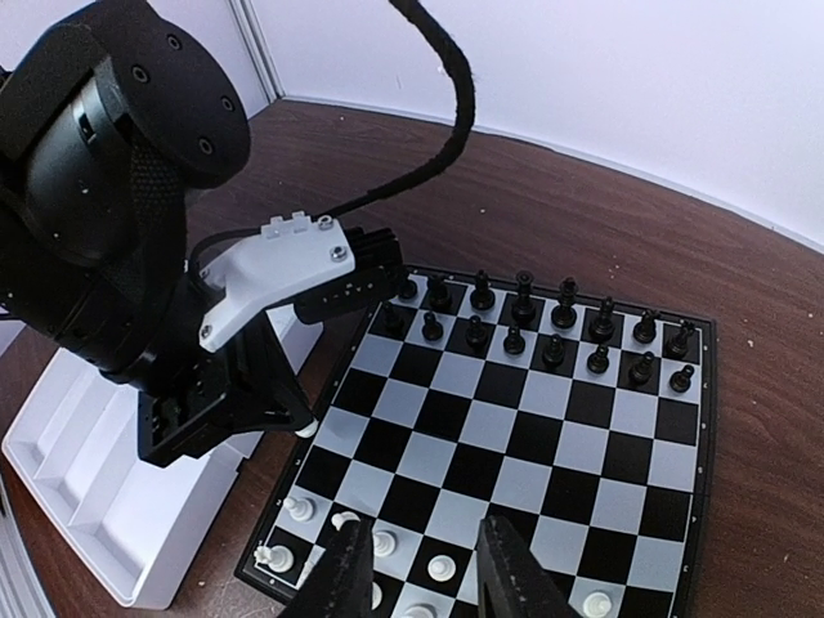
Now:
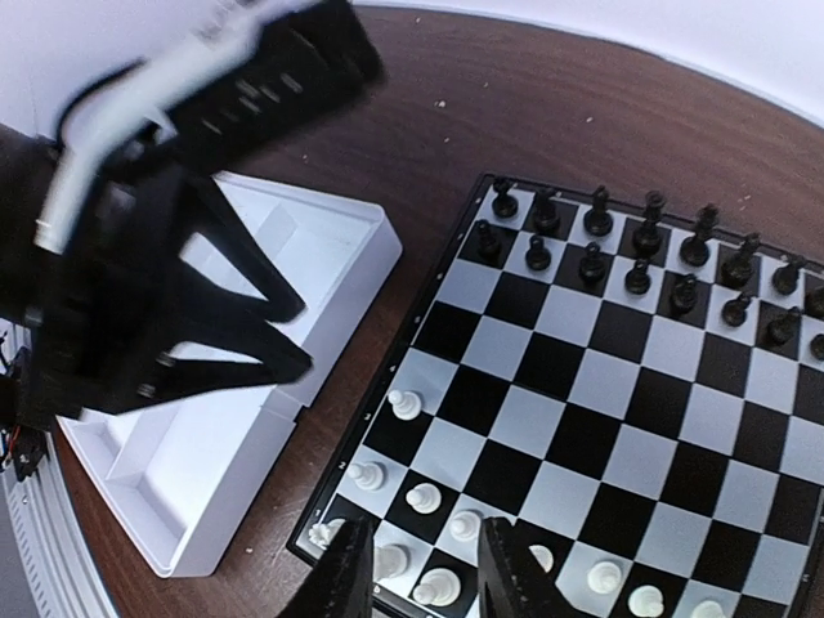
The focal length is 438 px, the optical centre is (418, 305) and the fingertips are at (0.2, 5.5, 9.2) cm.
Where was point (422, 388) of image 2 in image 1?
[341, 437]
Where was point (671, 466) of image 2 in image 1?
[548, 486]
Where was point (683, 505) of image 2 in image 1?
[562, 516]
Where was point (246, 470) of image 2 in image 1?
[197, 512]
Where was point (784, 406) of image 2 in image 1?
[647, 432]
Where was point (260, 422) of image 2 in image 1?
[209, 470]
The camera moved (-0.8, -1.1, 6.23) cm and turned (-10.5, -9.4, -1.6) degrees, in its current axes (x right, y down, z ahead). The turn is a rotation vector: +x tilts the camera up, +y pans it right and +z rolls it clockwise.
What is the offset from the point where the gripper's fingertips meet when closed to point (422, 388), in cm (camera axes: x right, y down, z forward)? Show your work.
In image 1: (341, 437)
Lens distortion: too large to triangulate
Depth by eye ≈ 24.2 cm
Right of the camera = (x - centre x) × depth / focal length = (422 - 418) × 24.2 / 438 = 0.2 cm
Down from the camera = (y - centre y) × depth / focal length = (388 - 305) × 24.2 / 438 = 4.6 cm
From the fingertips = (right, down, depth) - fingertips = (0.2, 4.6, 24.2) - (0.2, 5.5, 9.2) = (0.0, -0.9, 15.0) cm
Between the fingers? no
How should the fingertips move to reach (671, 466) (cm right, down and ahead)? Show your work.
In image 1: (548, 486)
Lens distortion: too large to triangulate
Depth by eye ≈ 18.1 cm
Right of the camera ≈ 12.5 cm
Down from the camera ≈ 7.9 cm
From the fingertips = (right, down, depth) - fingertips = (12.5, 7.9, 18.1) - (0.2, 5.5, 9.2) = (12.3, 2.4, 8.9) cm
Between the fingers? no
